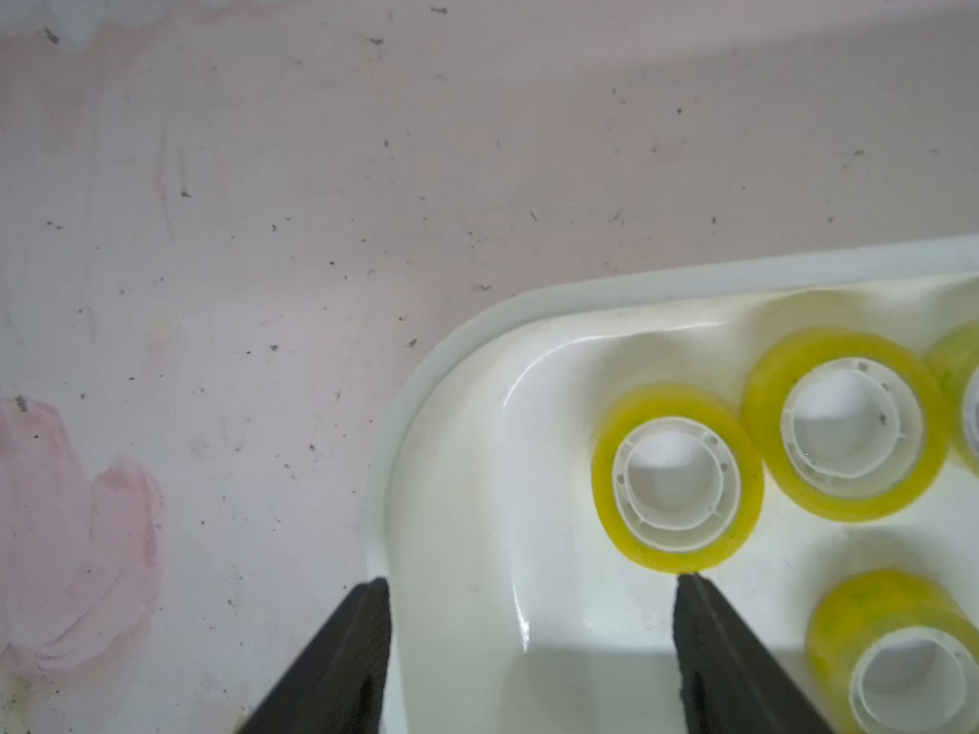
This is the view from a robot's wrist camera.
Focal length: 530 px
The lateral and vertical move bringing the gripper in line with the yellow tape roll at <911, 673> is 11.7 cm right and 8.0 cm down.
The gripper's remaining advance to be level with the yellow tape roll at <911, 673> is 3.7 cm.
